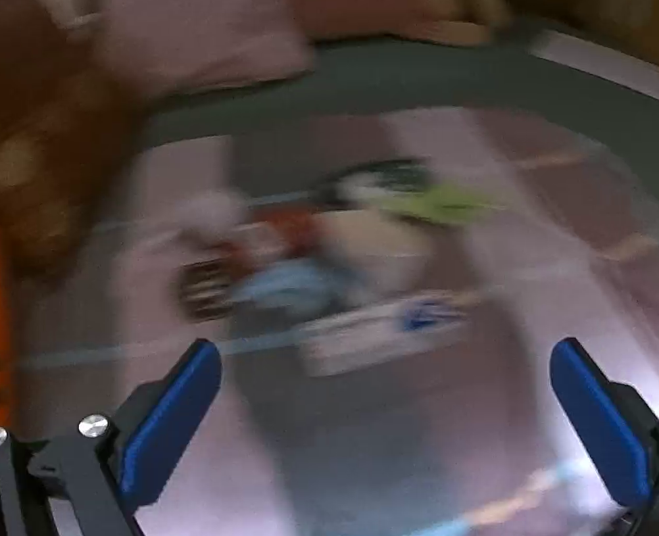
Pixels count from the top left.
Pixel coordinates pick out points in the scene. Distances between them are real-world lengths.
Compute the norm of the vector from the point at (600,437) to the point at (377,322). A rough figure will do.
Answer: Roughly 29 cm
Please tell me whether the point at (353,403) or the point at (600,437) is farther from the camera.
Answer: The point at (353,403)
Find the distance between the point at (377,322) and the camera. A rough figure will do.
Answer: Roughly 36 cm
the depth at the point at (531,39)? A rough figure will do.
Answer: Roughly 103 cm
